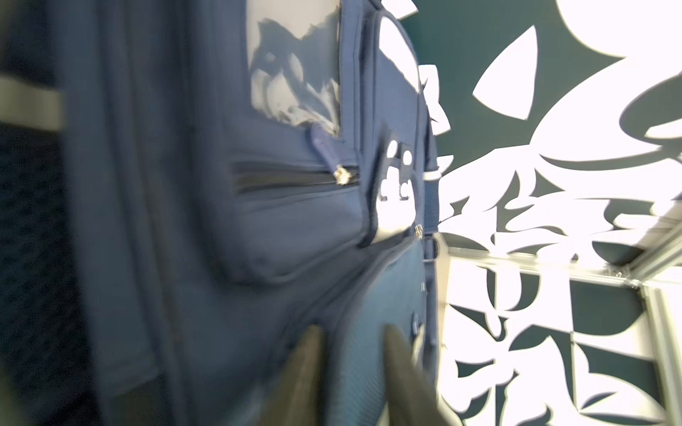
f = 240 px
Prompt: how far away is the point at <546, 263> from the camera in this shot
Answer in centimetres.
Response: 68.3 centimetres.

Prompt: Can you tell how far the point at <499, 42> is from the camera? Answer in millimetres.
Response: 261 millimetres.

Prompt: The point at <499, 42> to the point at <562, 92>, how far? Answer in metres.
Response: 0.104 metres.

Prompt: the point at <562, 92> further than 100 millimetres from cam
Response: Yes.

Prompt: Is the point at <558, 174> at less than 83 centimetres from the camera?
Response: Yes.

